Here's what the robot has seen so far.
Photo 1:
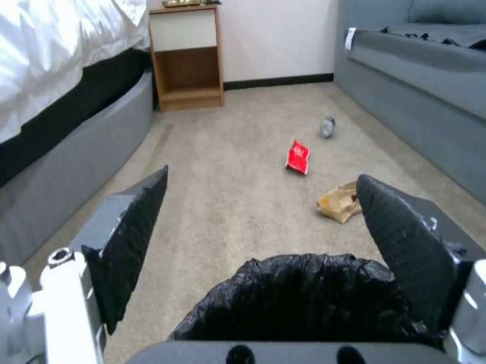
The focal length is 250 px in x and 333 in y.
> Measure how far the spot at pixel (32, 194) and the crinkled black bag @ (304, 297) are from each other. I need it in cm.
75.3 cm
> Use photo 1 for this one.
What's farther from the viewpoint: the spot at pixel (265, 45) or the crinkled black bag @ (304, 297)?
the spot at pixel (265, 45)
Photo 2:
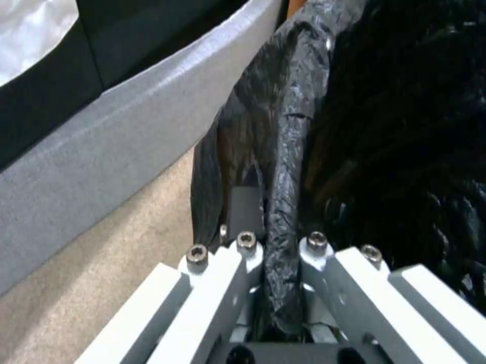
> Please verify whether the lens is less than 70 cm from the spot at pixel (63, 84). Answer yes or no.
yes
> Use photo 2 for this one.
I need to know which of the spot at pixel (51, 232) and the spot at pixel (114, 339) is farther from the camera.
the spot at pixel (51, 232)
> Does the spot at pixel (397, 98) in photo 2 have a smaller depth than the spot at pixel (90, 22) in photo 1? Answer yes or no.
yes
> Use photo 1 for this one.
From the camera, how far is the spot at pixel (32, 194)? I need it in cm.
65.5 cm
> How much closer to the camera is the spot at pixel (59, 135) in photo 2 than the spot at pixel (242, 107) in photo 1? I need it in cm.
114.6 cm
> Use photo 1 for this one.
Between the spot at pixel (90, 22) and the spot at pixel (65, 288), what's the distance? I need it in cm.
100.2 cm
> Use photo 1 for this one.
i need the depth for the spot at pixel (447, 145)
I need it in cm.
82.3 cm
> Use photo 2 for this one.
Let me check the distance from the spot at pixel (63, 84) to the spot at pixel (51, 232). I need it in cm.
20.3 cm
